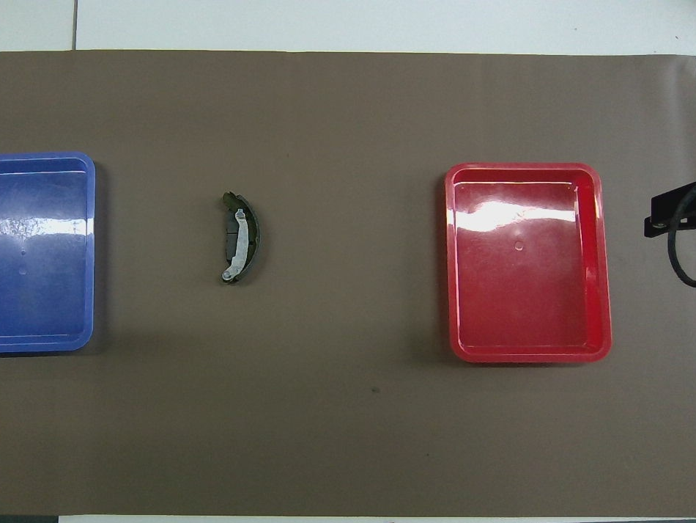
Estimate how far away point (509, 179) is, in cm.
86.7
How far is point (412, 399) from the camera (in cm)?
83.5
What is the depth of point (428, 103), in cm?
88.9
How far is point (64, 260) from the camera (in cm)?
85.1
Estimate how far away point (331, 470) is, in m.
0.817
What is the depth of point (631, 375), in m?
0.839
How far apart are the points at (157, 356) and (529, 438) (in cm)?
62.9
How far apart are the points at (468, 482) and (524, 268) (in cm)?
36.4
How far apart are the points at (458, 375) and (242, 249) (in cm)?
41.9
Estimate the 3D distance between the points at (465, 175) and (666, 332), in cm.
42.7
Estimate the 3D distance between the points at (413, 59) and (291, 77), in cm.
21.9
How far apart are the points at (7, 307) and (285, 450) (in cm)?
52.3
